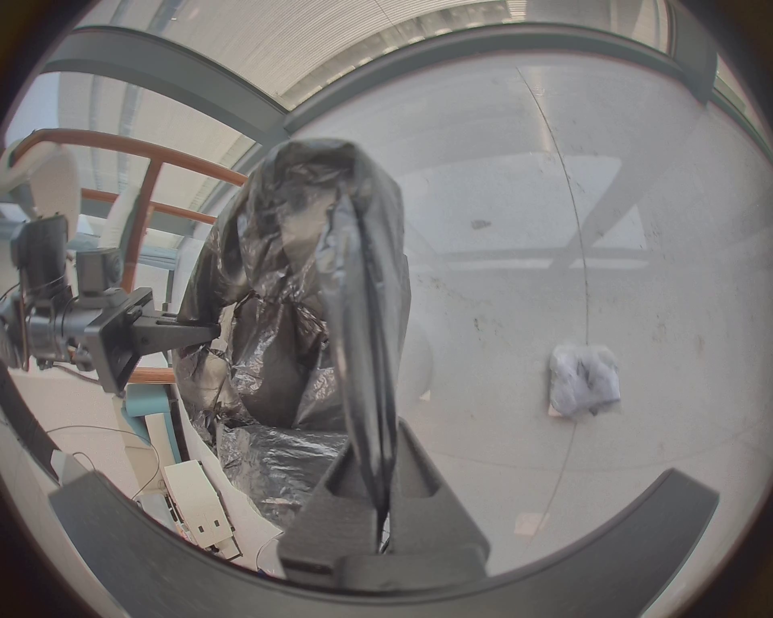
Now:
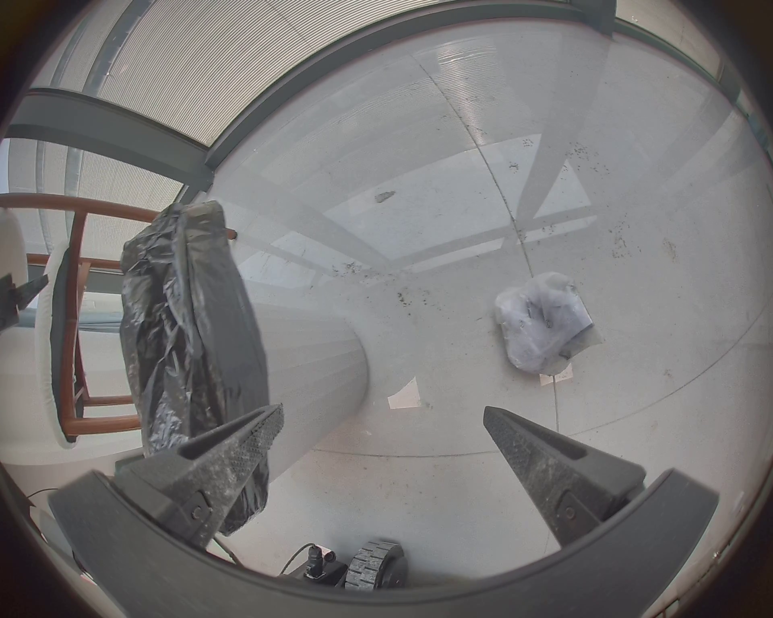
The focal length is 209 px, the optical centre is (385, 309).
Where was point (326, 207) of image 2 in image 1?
[421, 216]
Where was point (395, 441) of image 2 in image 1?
[434, 438]
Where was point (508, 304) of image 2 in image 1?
[563, 358]
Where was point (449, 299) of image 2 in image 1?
[516, 336]
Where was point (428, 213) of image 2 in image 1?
[518, 255]
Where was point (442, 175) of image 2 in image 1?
[538, 222]
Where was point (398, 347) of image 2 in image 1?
[462, 363]
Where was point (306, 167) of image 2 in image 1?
[403, 166]
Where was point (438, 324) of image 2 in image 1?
[501, 354]
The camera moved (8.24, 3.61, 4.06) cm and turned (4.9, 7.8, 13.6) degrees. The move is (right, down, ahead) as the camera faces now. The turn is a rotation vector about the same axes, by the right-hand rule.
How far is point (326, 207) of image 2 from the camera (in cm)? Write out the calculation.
Match in image 1: (421, 216)
Lens distortion: too large to triangulate
Estimated depth ≈ 34.0 cm
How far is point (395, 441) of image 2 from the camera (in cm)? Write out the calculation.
Match in image 1: (434, 438)
Lens distortion: too large to triangulate
Estimated depth ≈ 28.3 cm
